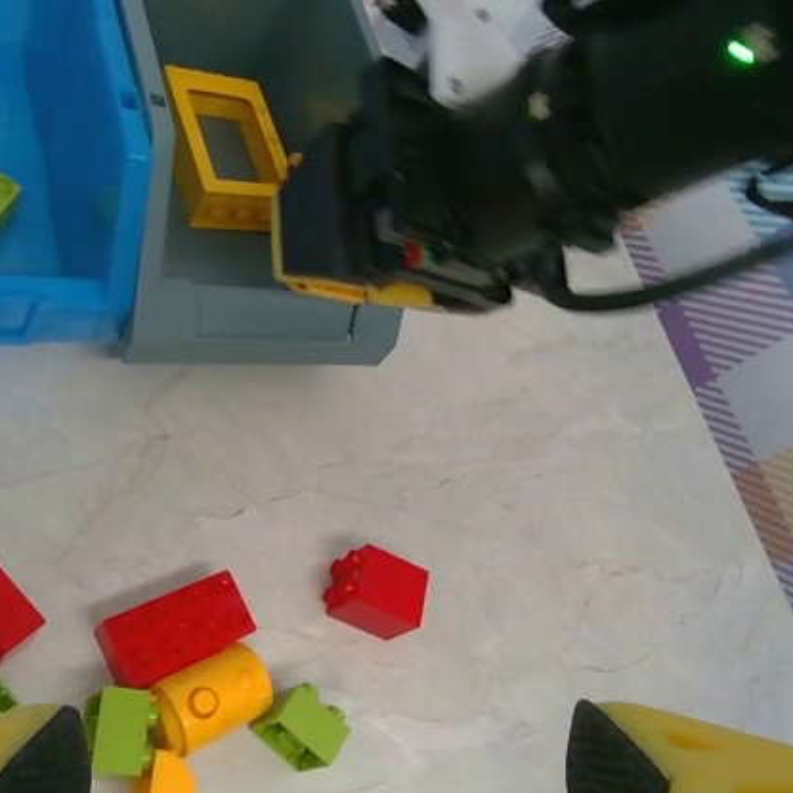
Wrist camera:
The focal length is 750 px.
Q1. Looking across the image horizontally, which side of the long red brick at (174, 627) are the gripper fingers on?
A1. right

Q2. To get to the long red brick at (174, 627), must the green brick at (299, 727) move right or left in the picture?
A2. left

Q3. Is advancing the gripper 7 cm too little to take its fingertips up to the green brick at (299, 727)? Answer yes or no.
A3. yes

